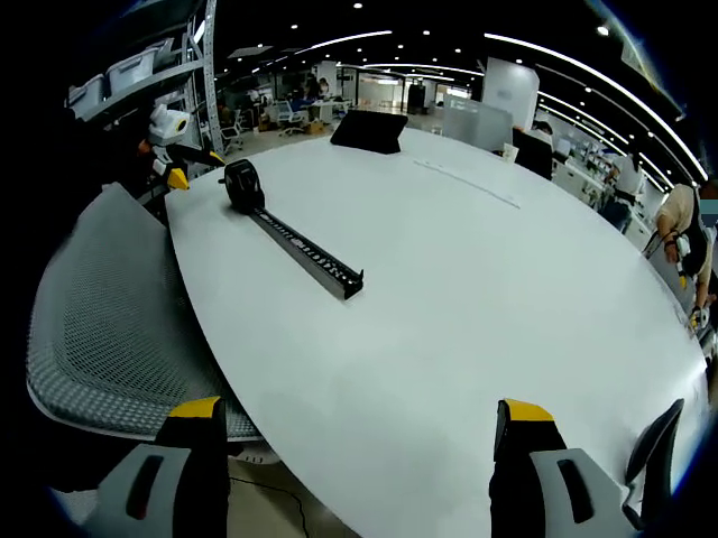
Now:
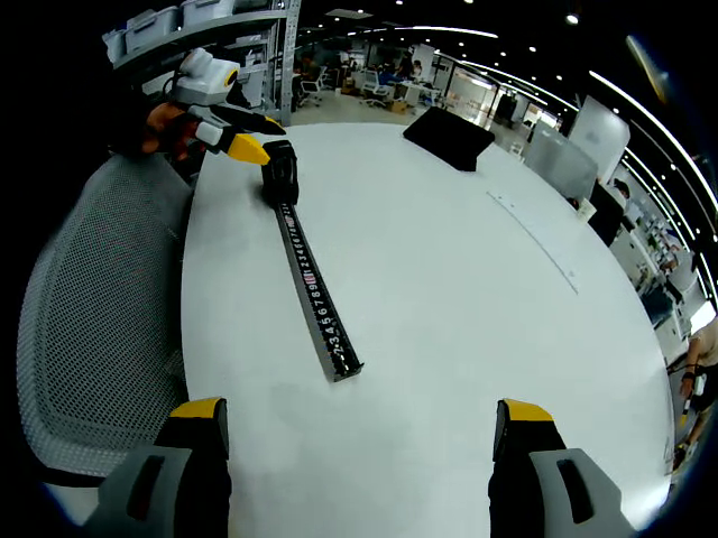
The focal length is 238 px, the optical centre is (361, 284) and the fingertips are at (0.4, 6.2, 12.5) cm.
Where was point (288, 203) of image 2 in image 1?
[259, 207]
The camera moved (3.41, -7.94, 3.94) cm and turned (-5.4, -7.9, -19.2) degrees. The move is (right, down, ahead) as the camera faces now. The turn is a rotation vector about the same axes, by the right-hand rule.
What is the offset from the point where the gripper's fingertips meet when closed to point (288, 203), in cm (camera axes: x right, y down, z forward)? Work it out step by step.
In image 1: (259, 207)
Lens distortion: too large to triangulate
Depth by eye ≈ 29.5 cm
Right of the camera ≈ -9.7 cm
Down from the camera ≈ -10.8 cm
Offset = (right, down, depth) - fingertips = (-9.7, -10.8, 29.5) - (0.4, 6.2, 12.5) = (-10.1, -17.0, 17.0) cm
Is that point where the fingertips would close? no
